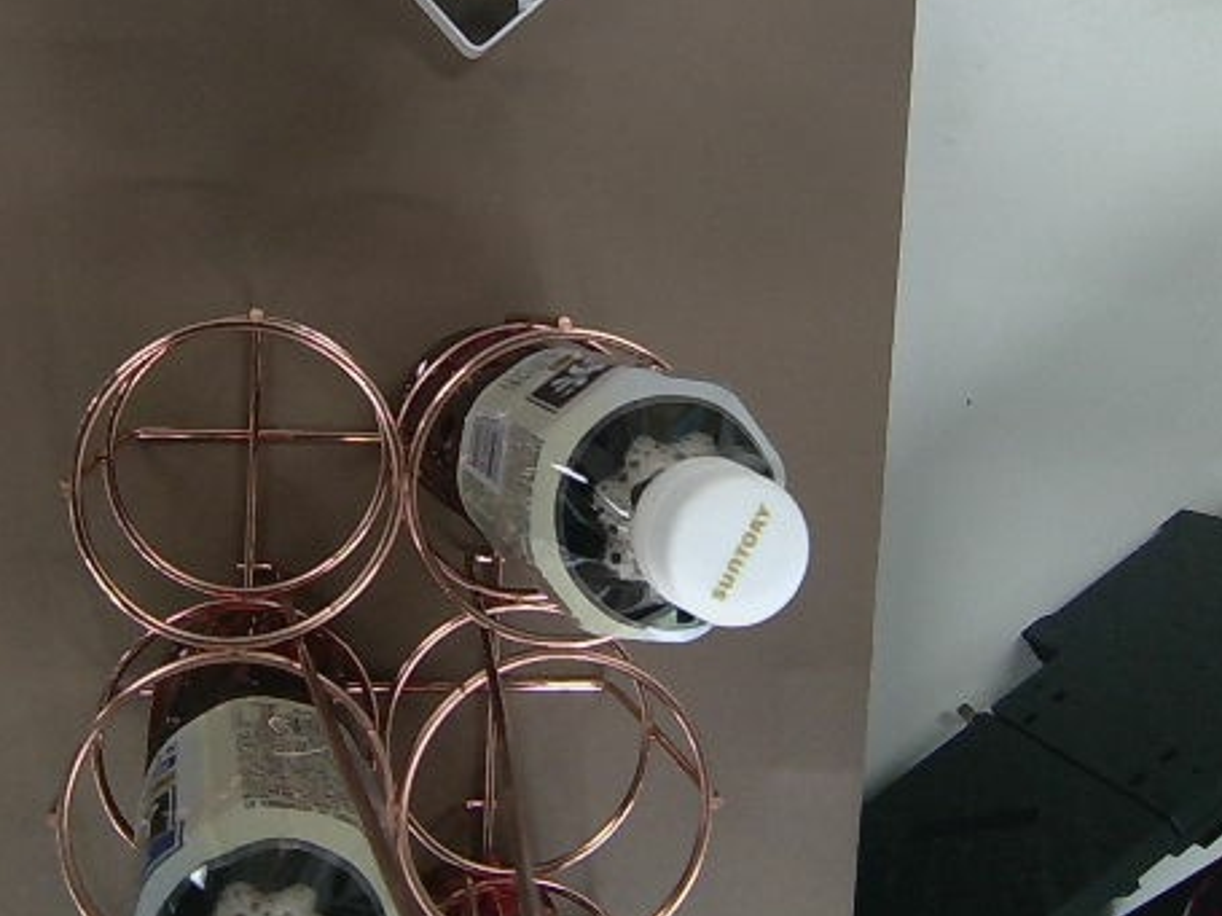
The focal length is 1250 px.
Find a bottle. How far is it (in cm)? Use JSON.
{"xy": [627, 479], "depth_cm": 26.6}
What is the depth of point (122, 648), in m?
0.43
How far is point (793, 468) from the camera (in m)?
0.46
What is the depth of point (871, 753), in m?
0.54
